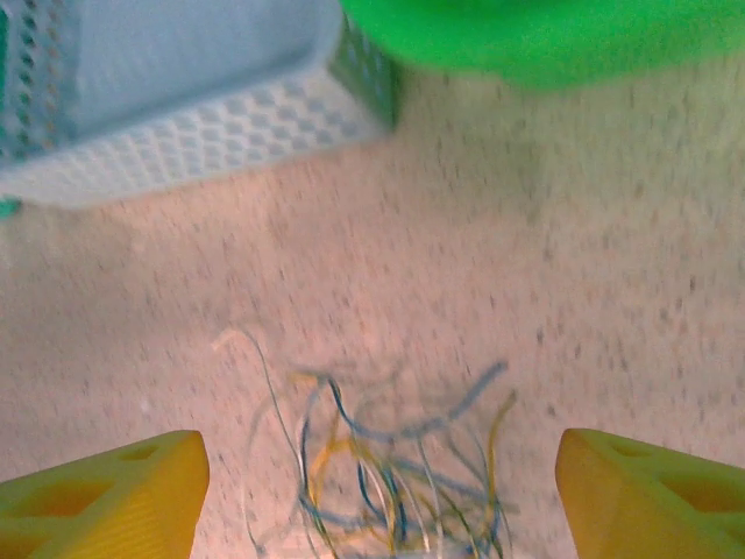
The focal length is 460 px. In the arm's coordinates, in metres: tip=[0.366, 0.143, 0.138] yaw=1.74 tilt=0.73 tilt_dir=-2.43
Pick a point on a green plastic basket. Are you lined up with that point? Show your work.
Green plastic basket: pixel (544, 43)
Spot straight below the gripper: (497, 396)
Gap right in the picture ≈ 0.036 m
Gap up in the picture ≈ 0.095 m
Picture right, in the arm's axes = (cos(yaw), sin(yaw)) = (cos(1.74), sin(1.74)) = (-0.168, 0.986)
Picture up, in the arm's axes = (-sin(yaw), cos(yaw)) = (-0.986, -0.168)
Move = gap right × picture right + gap up × picture up = 0.036 × (-0.168, 0.986) + 0.095 × (-0.986, -0.168) = (-0.100, 0.020) m
New position = tip + move = (0.366, 0.143) + (-0.100, 0.020) = (0.266, 0.163) m
Distance to move = √((-0.100)² + 0.020²) = 0.102 m
Lined up (within 0.02 m)? 0.102 ≥ 0.02, so no
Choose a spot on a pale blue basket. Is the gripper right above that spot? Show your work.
Pale blue basket: pixel (135, 96)
Spot straight below the gripper: (497, 396)
Gap right in the picture ≈ -0.245 m
Gap up in the picture ≈ 0.205 m
Picture right, in the arm's axes = (cos(yaw), sin(yaw)) = (cos(1.74), sin(1.74)) = (-0.168, 0.986)
Picture up, in the arm's axes = (-sin(yaw), cos(yaw)) = (-0.986, -0.168)
Move = gap right × picture right + gap up × picture up = -0.245 × (-0.168, 0.986) + 0.205 × (-0.986, -0.168) = (-0.161, -0.276) m
New position = tip + move = (0.366, 0.143) + (-0.161, -0.276) = (0.205, -0.133) m
Distance to move = √((-0.161)² + (-0.276)²) = 0.320 m
Lined up (within 0.02 m)? 0.320 ≥ 0.02, so no
